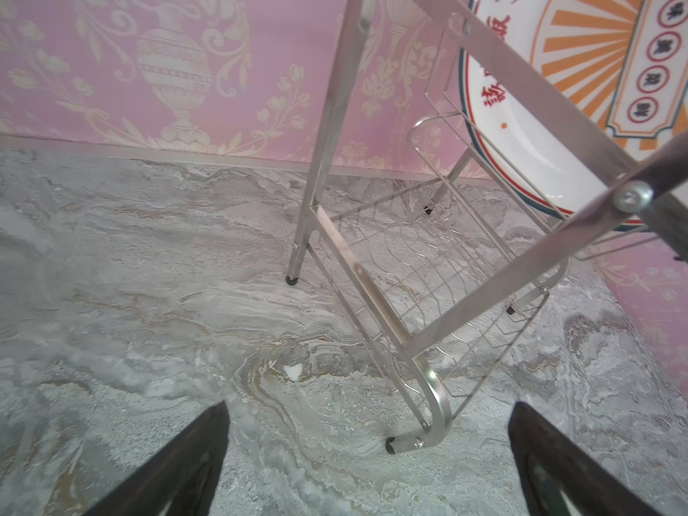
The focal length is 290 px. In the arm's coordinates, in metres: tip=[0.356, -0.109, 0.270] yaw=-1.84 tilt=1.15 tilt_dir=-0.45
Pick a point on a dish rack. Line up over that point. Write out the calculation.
Dish rack: at (442, 289)
Spot straight below the gripper: (276, 463)
Offset right in the picture ≈ 0.232 m
Offset up in the picture ≈ 0.231 m
Picture right, in the arm's axes = (cos(yaw), sin(yaw)) = (cos(-1.84), sin(-1.84)) = (-0.266, -0.964)
Picture up, in the arm's axes = (-sin(yaw), cos(yaw)) = (0.964, -0.266)
Move = offset right × picture right + offset up × picture up = 0.232 × (-0.266, -0.964) + 0.231 × (0.964, -0.266) = (0.161, -0.285) m
Target = tip + move = (0.356, -0.109) + (0.161, -0.285) = (0.517, -0.394) m
Length of the move = √(0.161² + (-0.285)²) = 0.327 m
Lined up before the move (within 0.02 m)? 0.327 ≥ 0.02, so no
